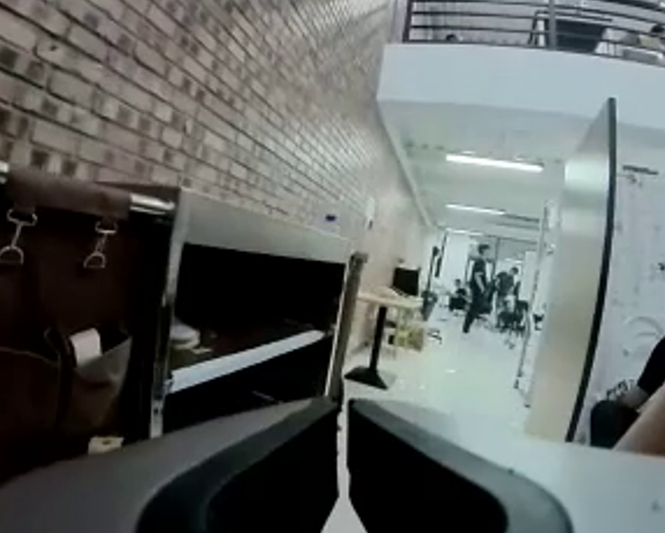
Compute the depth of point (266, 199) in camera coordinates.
about 159.1 cm
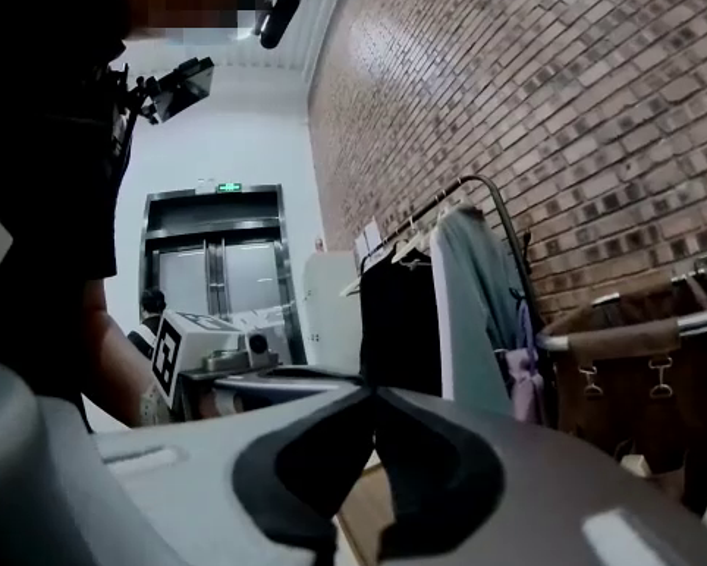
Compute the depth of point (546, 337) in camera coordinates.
about 28.5 cm
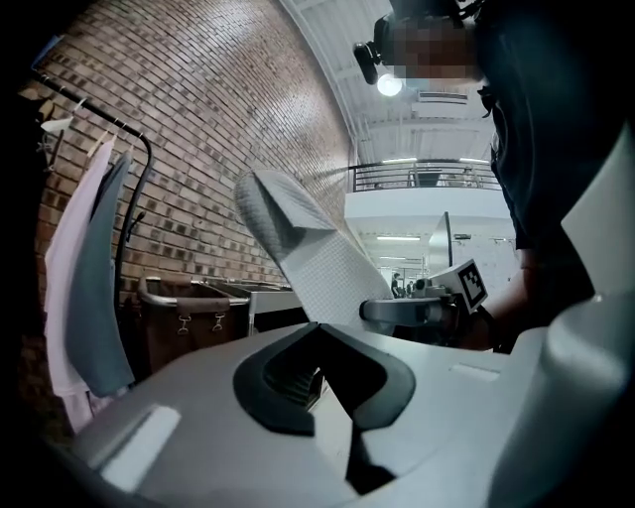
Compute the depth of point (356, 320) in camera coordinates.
about 18.8 cm
